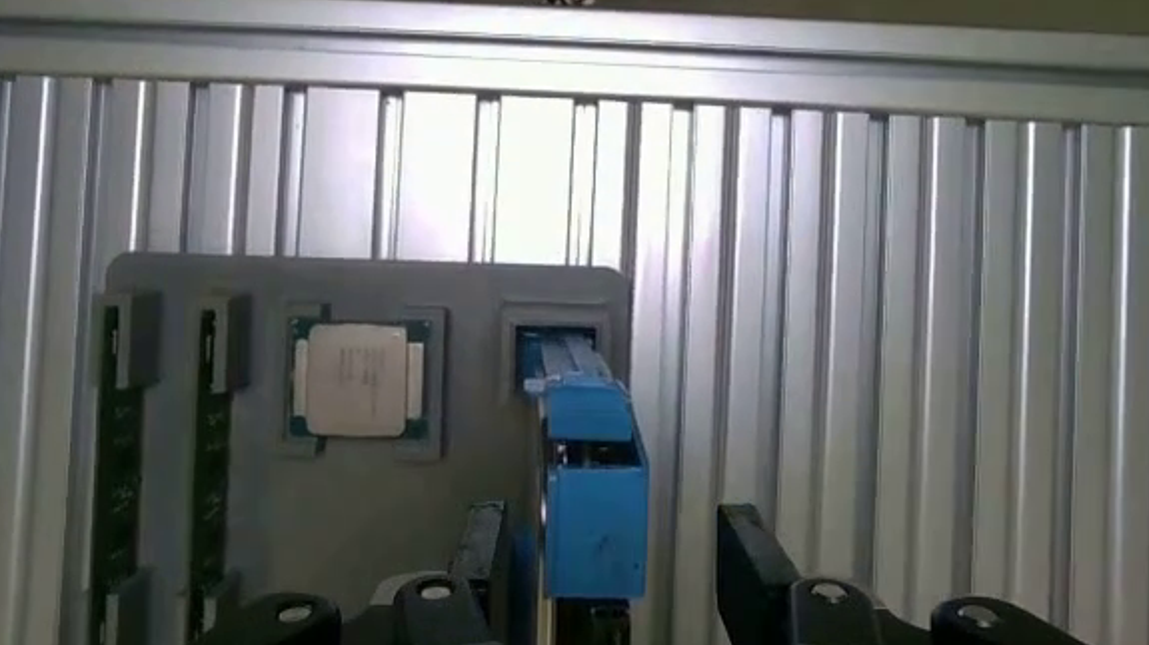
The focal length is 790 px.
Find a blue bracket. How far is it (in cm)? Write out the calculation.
Pixel: (598, 468)
Edge pixels: (546, 468), (645, 457)
Apparent size = sqrt((645 - 546)**2 + (468 - 457)**2) = 100 px
Real size ~ 2.0 cm
Depth = focal length * real size / apparent size = 790 * 2.0 / 100 = 15.8 cm
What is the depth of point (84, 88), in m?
0.32
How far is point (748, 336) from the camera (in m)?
0.31
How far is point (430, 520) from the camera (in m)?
0.30
